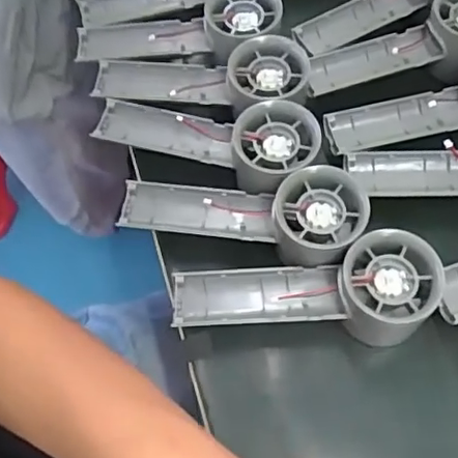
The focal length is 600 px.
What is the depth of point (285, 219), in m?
0.374
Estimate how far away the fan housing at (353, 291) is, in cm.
37.2
